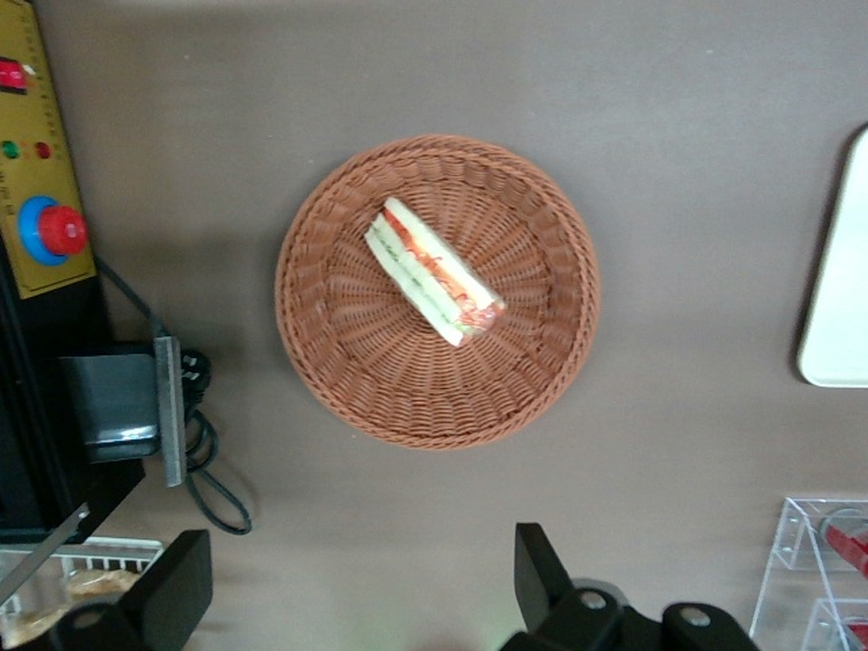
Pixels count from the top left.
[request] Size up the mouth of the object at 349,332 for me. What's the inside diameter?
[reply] About 27.5 cm
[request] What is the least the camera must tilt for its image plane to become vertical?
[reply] About 73°
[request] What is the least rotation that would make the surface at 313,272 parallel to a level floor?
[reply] About 57°
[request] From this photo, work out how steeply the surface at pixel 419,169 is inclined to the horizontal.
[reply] About 59°
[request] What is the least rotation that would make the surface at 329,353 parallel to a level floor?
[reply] About 54°
